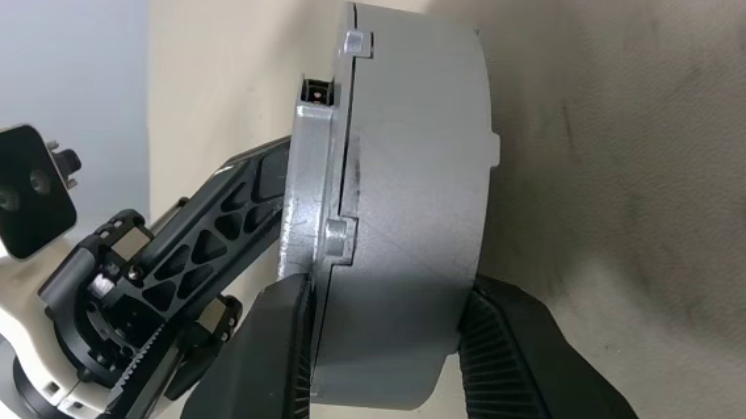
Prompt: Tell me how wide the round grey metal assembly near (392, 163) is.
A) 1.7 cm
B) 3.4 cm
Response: B)

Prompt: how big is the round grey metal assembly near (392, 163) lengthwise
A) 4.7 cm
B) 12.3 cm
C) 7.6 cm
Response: C)

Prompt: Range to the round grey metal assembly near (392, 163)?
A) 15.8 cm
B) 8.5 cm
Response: B)

